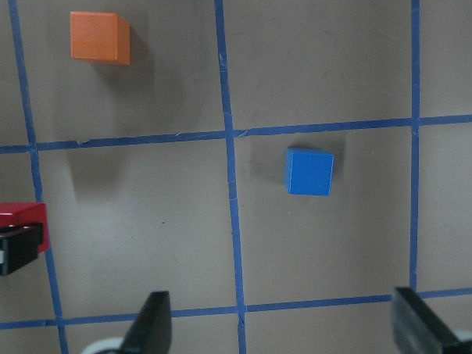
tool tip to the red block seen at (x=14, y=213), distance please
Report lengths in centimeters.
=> 29.8 cm
